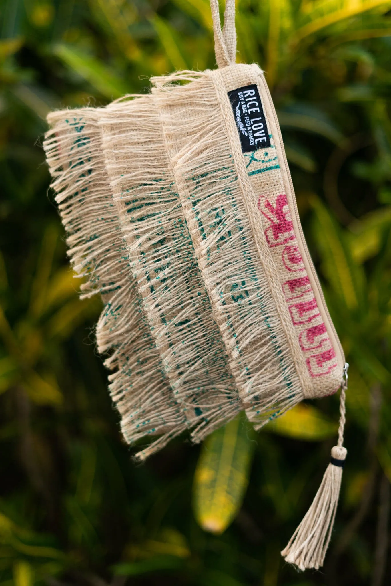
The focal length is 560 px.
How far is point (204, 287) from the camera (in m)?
0.384
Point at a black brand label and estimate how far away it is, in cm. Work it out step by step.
Pixel: (249, 118)
Endpoints: (241, 87), (257, 149)
Apparent size = sqrt((257 - 241)^2 + (149 - 87)^2) = 64 px
Physical size: about 4.1 cm
Distance from the camera = focal length * physical size / apparent size = 560 * 4.1 / 64 = 35.9 cm
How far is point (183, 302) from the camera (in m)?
0.389
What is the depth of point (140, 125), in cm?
38.7
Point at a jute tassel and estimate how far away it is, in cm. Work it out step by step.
Pixel: (321, 507)
Endpoints: (303, 568), (347, 364)
Apparent size = sqrt((347 - 303)^2 + (568 - 364)^2) = 209 px
Physical size: about 14.8 cm
Distance from the camera = focal length * physical size / apparent size = 560 * 14.8 / 209 = 39.7 cm
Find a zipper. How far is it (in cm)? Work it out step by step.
Pixel: (298, 223)
Endpoints: (260, 75), (342, 361)
Apparent size = sqrt((342 - 260)^2 + (361 - 75)^2) = 298 px
Physical size: about 20.0 cm
Distance from the camera = focal length * physical size / apparent size = 560 * 20.0 / 298 = 37.6 cm
